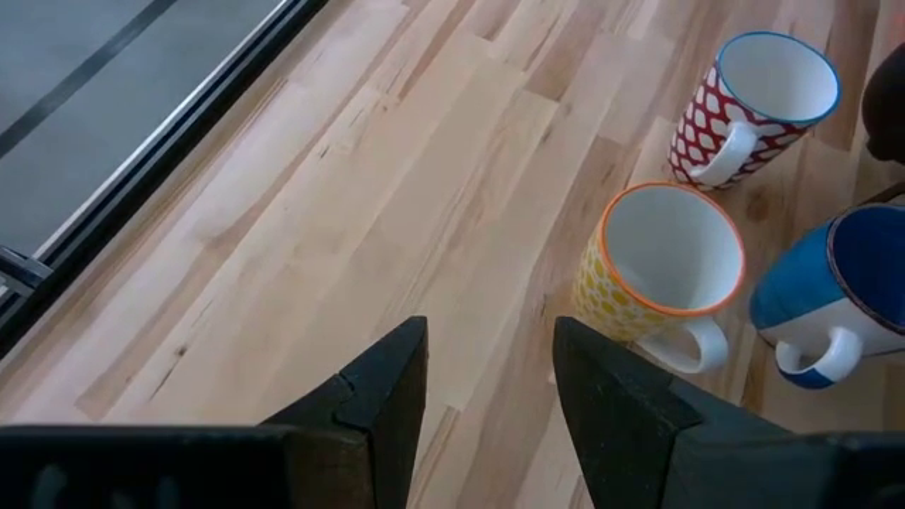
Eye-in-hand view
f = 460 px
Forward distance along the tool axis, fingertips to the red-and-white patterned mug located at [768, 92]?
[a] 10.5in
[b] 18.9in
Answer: [a] 10.5in
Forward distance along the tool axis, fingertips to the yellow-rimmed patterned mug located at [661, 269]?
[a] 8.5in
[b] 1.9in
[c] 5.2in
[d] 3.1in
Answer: [a] 8.5in
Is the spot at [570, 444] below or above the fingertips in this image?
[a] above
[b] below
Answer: [b] below
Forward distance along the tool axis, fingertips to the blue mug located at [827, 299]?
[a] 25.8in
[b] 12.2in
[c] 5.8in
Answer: [c] 5.8in
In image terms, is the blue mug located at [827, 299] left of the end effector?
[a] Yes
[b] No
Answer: [b] No
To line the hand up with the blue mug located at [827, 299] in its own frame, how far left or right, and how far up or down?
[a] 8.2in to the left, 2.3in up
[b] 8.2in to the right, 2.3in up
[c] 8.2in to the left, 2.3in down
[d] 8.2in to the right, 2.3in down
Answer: [d] 8.2in to the right, 2.3in down
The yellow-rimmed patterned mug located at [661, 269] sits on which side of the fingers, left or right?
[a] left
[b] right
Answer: [b] right
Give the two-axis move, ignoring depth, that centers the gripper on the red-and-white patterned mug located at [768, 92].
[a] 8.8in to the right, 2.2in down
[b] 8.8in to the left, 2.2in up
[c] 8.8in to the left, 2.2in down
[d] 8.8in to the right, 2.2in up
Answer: [d] 8.8in to the right, 2.2in up
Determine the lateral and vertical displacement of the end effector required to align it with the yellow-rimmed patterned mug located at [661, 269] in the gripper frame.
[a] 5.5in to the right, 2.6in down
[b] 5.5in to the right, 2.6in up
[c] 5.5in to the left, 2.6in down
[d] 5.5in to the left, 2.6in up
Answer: [a] 5.5in to the right, 2.6in down
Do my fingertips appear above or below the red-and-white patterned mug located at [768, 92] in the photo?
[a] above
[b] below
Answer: [b] below
